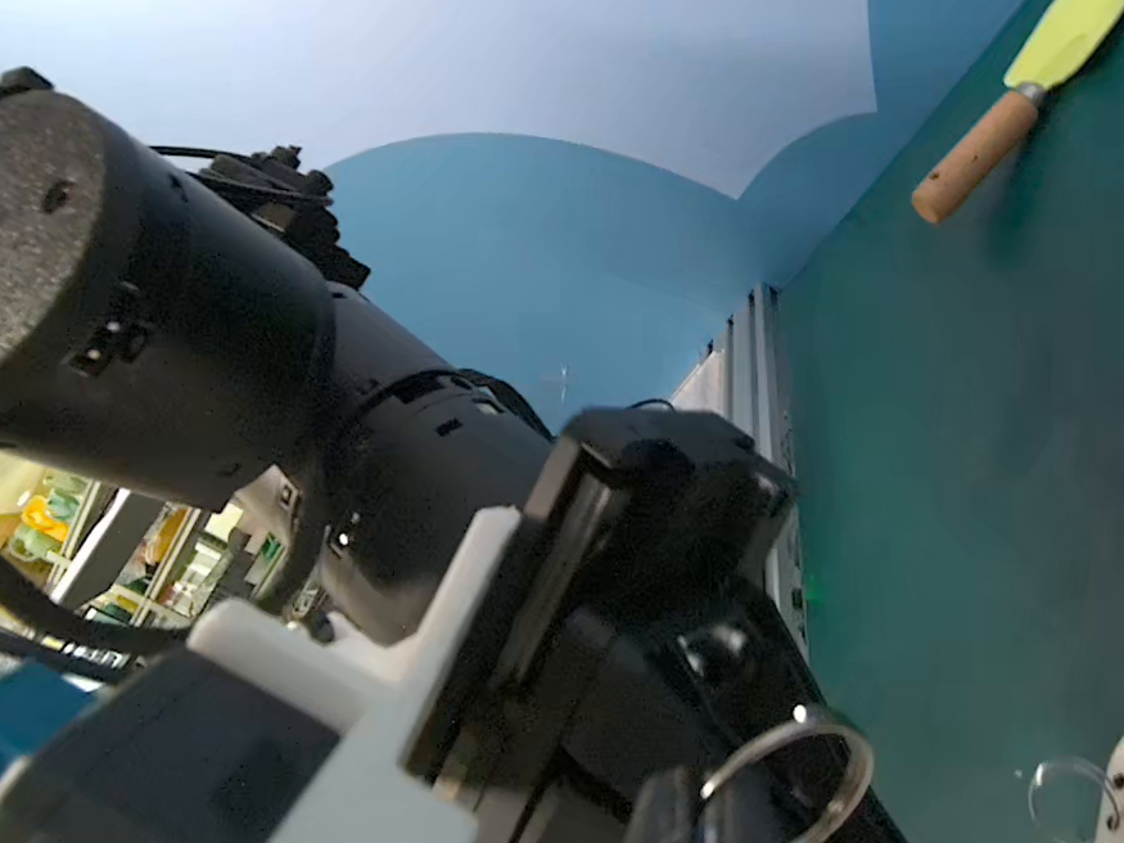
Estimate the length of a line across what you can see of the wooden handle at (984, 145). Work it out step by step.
Physical size ≈ 8.7 cm
Edge pixels: (920, 213), (1032, 96)
Size in the image = √((1032 - 920)² + (213 - 96)²) = 162 px
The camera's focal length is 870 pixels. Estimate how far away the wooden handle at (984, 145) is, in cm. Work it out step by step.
Distance from the camera = focal length · physical size / size in the image = 870 · 8.7 / 162 = 46.7 cm
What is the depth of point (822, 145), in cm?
69.1
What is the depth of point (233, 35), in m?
0.678
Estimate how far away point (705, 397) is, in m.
0.719
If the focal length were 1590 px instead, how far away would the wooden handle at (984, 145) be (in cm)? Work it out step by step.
Distance from the camera = focal length · physical size / size in the image = 1590 · 8.7 / 162 = 85.4 cm
